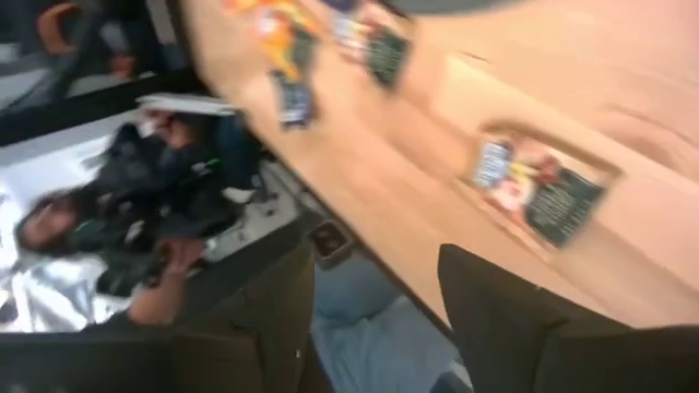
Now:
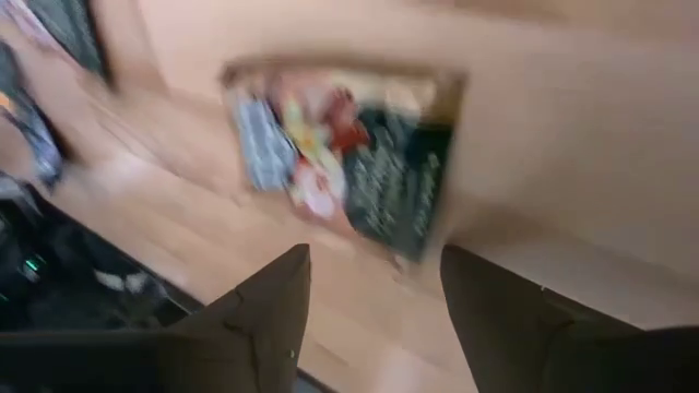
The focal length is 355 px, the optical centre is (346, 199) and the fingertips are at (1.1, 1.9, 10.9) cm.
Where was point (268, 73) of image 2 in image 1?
[515, 137]
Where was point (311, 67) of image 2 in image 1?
[541, 142]
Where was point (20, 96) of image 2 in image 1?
[297, 70]
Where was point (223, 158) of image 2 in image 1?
[448, 159]
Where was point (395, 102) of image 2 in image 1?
[581, 173]
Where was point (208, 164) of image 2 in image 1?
[431, 158]
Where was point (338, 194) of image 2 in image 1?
[523, 201]
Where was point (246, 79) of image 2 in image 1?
[500, 134]
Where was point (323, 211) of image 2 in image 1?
[508, 205]
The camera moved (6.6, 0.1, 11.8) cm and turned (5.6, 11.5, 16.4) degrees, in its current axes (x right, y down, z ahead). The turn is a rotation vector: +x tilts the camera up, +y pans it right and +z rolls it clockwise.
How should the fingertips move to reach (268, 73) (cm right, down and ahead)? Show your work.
Match in image 1: (515, 137)
Lens distortion: small
Corrected for the turn = (515, 137) rotated by (-5.6, -11.5, -16.4) degrees = (416, 143)
Parallax in x = 416 − 268 = 148 px
Pixels from centre = 416 − 346 = 70 px
Depth = (focal length × move right − pixels from centre × move ahead) / parallax = (355 × 6.6 − 70 × 11.8) / 148 = (2343 − 826) / 148 = 1517 / 148 = 10.2 cm
Right of the camera = (x − centre x) × depth / focal length = (268 − 346) × 10.2 / 355 = -2.2 cm
Down from the camera = (y − centre y) × depth / focal length = (73 − 199) × 10.2 / 355 = -3.6 cm
From the fingertips = (right, down, depth) − fingertips = (-2.2, -3.6, 10.2) − (1.1, 1.9, 10.9) = (-3.3, -5.5, -0.7) cm
Between the fingers? no
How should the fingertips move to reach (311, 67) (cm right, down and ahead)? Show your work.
Match in image 1: (541, 142)
Lens distortion: small
Corrected for the turn = (541, 142) rotated by (-5.6, -11.5, -16.4) degrees = (439, 142)
Parallax in x = 439 − 311 = 128 px
Pixels from centre = 439 − 346 = 93 px
Depth = (focal length × move right − pixels from centre × move ahead) / parallax = (355 × 6.6 − 93 × 11.8) / 128 = (2343 − 1097.4) / 128 = 1245.6 / 128 = 9.7 cm
Right of the camera = (x − centre x) × depth / focal length = (311 − 346) × 9.7 / 355 = -1.0 cm
Down from the camera = (y − centre y) × depth / focal length = (67 − 199) × 9.7 / 355 = -3.6 cm
From the fingertips = (right, down, depth) − fingertips = (-1.0, -3.6, 9.7) − (1.1, 1.9, 10.9) = (-2.1, -5.5, -1.2) cm
Between the fingers? no
